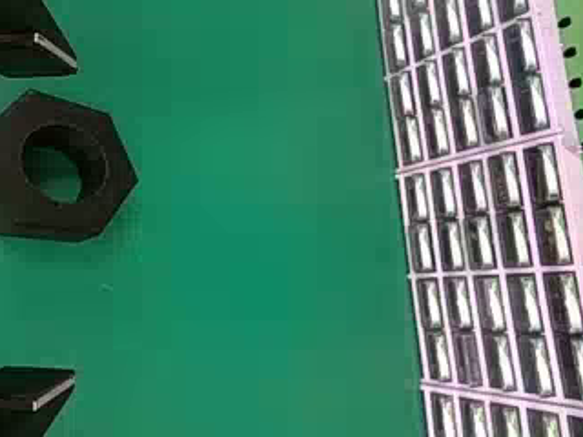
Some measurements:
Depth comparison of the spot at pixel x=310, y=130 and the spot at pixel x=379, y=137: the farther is the spot at pixel x=379, y=137.
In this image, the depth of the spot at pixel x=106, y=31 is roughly 32.3 centimeters.
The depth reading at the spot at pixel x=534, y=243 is 51.5 centimeters.
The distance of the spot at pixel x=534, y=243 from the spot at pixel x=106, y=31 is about 53.7 centimeters.
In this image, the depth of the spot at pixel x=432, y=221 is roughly 60.3 centimeters.
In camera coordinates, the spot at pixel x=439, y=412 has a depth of 58.6 centimeters.
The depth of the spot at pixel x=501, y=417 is 53.2 centimeters.
